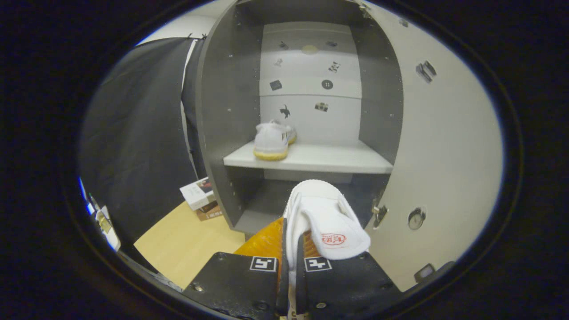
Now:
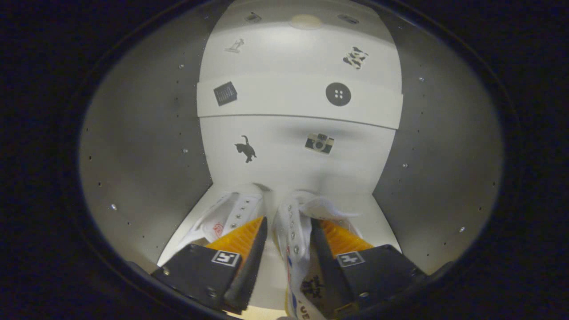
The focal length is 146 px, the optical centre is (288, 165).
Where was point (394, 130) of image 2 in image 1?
[359, 98]
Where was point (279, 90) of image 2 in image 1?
[301, 84]
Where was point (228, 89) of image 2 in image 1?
[277, 83]
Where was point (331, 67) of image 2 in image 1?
[323, 73]
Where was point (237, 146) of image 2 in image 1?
[280, 110]
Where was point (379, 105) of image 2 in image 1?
[348, 87]
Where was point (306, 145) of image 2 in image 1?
[315, 107]
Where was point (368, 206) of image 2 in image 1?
[354, 141]
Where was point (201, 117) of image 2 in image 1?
[261, 96]
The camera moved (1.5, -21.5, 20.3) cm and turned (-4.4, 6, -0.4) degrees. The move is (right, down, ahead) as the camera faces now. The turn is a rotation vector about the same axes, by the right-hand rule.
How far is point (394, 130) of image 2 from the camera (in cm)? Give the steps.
Match in image 1: (359, 98)
Lens distortion: too large to triangulate
Estimated depth ≈ 19.8 cm
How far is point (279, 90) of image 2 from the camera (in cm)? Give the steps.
Match in image 1: (301, 84)
Lens distortion: too large to triangulate
Estimated depth ≈ 18.4 cm
